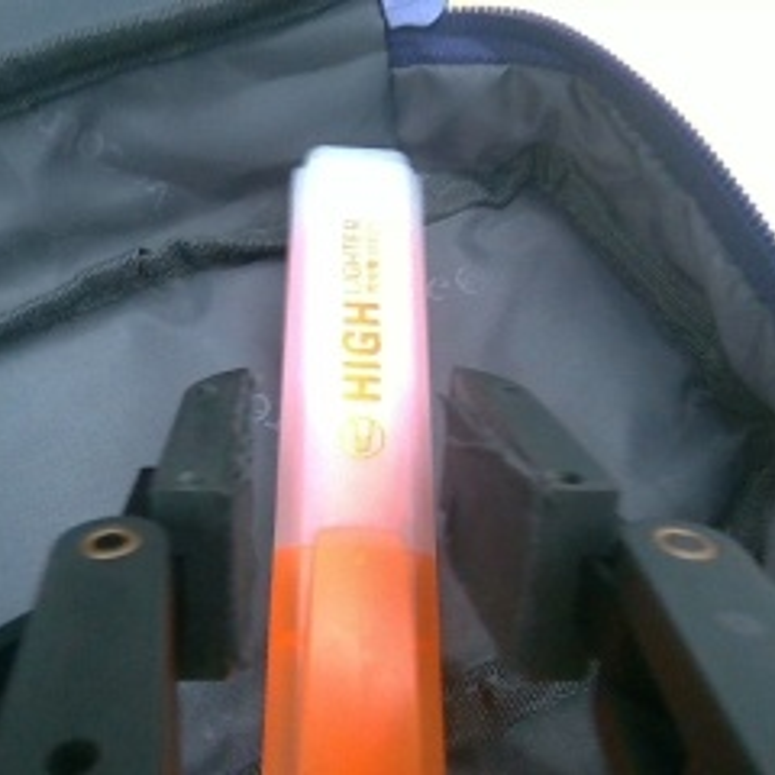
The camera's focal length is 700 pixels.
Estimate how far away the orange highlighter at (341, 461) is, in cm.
8.8
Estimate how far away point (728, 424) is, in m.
0.12
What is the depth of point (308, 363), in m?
0.10
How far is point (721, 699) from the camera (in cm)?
4.9
